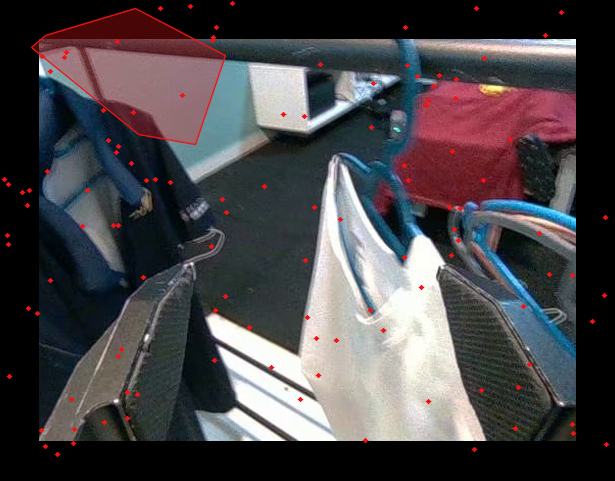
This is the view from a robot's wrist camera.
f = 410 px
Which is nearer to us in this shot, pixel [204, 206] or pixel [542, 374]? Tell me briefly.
That's pixel [542, 374].
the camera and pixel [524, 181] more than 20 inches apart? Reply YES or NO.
YES
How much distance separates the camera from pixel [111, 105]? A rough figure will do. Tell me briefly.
I'd say 18 inches.
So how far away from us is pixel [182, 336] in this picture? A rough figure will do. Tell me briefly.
Around 4 inches.
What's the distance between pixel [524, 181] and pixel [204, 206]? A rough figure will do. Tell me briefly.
About 33 inches, straight-line.
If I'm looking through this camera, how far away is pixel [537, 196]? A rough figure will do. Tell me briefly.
Pixel [537, 196] sits about 41 inches away.
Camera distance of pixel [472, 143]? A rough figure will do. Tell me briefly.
Approximately 45 inches.
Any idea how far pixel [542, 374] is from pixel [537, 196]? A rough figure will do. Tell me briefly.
Around 43 inches, point to point.
